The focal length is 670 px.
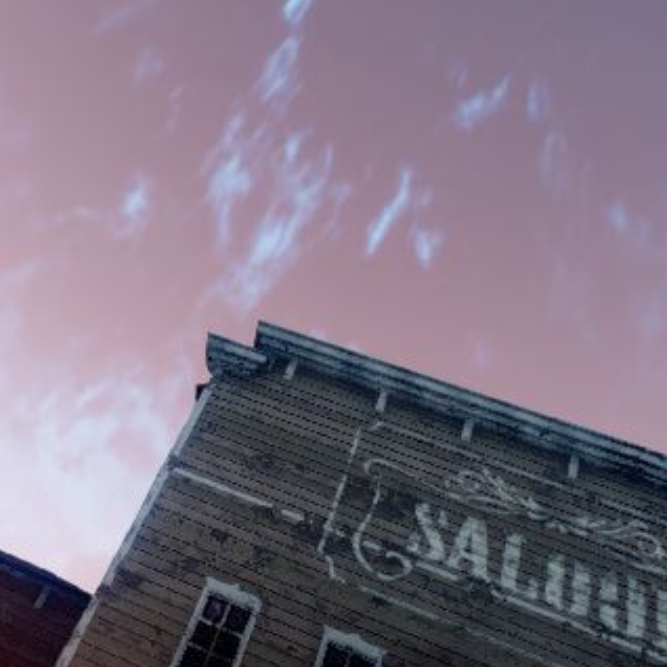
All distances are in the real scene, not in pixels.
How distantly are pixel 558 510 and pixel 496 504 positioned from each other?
1147 mm

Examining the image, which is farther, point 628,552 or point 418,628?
point 628,552

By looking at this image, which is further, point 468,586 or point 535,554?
point 535,554

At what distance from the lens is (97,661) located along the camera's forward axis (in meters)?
9.07

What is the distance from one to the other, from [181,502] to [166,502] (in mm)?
258

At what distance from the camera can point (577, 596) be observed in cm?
1177

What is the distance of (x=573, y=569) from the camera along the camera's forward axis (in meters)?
12.1

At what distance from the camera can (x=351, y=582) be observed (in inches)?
431

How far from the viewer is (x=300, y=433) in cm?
1285

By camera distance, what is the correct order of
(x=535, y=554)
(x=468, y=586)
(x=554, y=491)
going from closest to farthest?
1. (x=468, y=586)
2. (x=535, y=554)
3. (x=554, y=491)

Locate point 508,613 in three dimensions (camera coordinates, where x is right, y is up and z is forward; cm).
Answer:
(275, -463, 1125)

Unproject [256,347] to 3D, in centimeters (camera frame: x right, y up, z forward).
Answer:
(-172, -37, 1438)

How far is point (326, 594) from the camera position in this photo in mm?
10689

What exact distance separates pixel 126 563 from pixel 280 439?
376 centimetres

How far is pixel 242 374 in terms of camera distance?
13.5m

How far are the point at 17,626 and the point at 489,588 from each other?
8756mm

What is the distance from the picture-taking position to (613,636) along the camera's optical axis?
11385 mm

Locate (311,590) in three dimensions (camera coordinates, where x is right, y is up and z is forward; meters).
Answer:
(-0.39, -4.23, 10.68)

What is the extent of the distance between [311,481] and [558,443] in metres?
4.90

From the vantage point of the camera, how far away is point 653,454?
13.9 metres

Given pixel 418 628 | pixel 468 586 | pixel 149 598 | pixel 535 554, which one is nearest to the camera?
pixel 149 598

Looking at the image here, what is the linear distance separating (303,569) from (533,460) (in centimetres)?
518

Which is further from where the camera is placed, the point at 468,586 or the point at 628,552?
the point at 628,552
